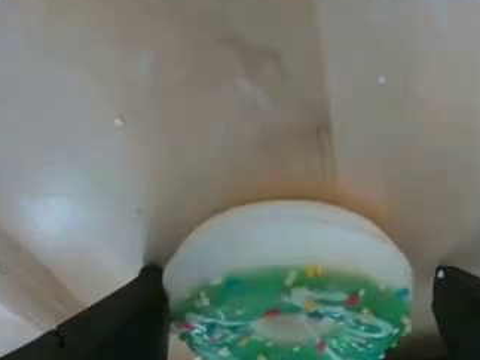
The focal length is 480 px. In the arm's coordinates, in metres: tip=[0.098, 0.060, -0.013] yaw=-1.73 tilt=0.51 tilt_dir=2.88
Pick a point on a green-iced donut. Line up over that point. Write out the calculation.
Green-iced donut: pixel (289, 320)
Where the gripper would land: (304, 284)
Offset right in the picture ≈ -0.004 m
Offset up in the picture ≈ 0.010 m, after correcting for the viewing angle (in raw pixels, the point is below the landing spot)
Picture right, in the arm's axes = (cos(yaw), sin(yaw)) = (cos(-1.73), sin(-1.73)) = (-0.159, -0.987)
Picture up, in the arm's axes = (-sin(yaw), cos(yaw)) = (0.987, -0.159)
Move = offset right × picture right + offset up × picture up = -0.004 × (-0.159, -0.987) + 0.010 × (0.987, -0.159) = (0.011, 0.002) m
New position = tip + move = (0.098, 0.060) + (0.011, 0.002) = (0.109, 0.062) m
Distance to move = √(0.011² + 0.002²) = 0.011 m
Lined up before the move (within 0.02 m)? 0.011 < 0.02, so yes
